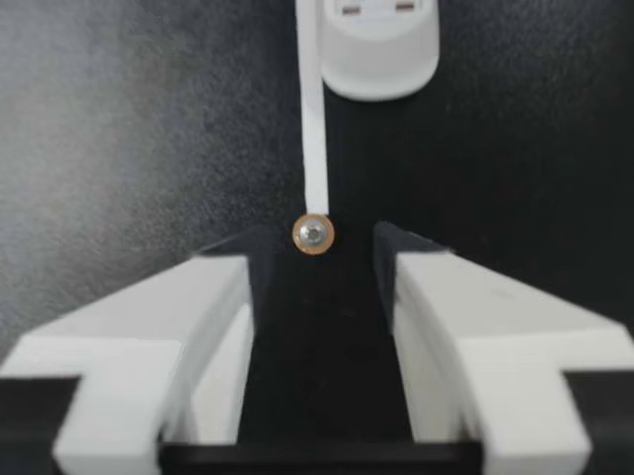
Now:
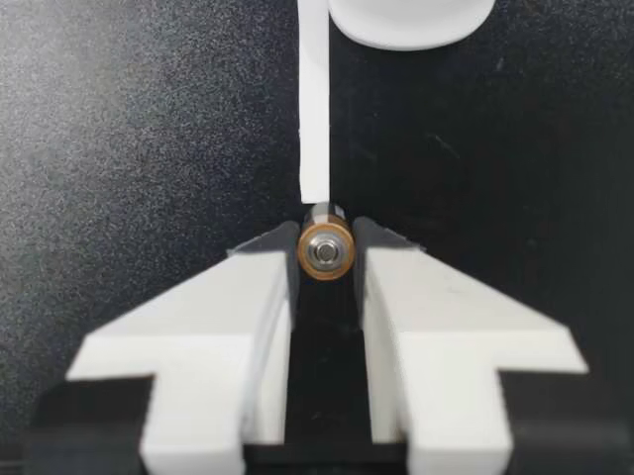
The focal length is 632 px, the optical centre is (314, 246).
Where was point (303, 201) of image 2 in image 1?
[309, 214]
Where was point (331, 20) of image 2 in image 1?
[323, 82]
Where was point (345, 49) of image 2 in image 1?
[335, 102]
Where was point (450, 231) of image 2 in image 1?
[421, 232]
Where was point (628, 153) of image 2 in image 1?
[552, 168]
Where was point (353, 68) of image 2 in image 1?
[341, 115]
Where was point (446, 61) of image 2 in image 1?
[409, 107]
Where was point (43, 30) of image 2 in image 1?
[118, 99]
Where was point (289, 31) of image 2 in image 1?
[294, 91]
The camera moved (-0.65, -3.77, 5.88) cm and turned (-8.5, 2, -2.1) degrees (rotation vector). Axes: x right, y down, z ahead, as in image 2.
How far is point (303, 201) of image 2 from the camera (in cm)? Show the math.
In image 1: (309, 214)
Lens distortion: small
With the camera's turn undone = (309, 214) rotated by (8.5, -2, 2.1) degrees = (290, 118)
Disparity in y = 118 - 201 = -83 px
Pixels from centre = 118 - 246 = -128 px
Depth = (focal length · move down - pixels from centre · move ahead) / disparity = (632 · (-3.77) - (-128) · 5.88) / (-83) = (-2382.64 - (-752.64)) / (-83) = -1630 / (-83) = 19.6 cm
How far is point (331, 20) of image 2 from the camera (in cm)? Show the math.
In image 1: (323, 82)
Lens distortion: small
With the camera's turn undone = (323, 82) rotated by (8.5, -2, 2.1) degrees = (309, -23)
Disparity in y = -23 - 20 = -43 px
Pixels from centre = -23 - 246 = -269 px
Depth = (focal length · move down - pixels from centre · move ahead) / disparity = (632 · (-3.77) - (-269) · 5.88) / (-43) = (-2382.64 - (-1581.72)) / (-43) = -800.92 / (-43) = 18.6 cm
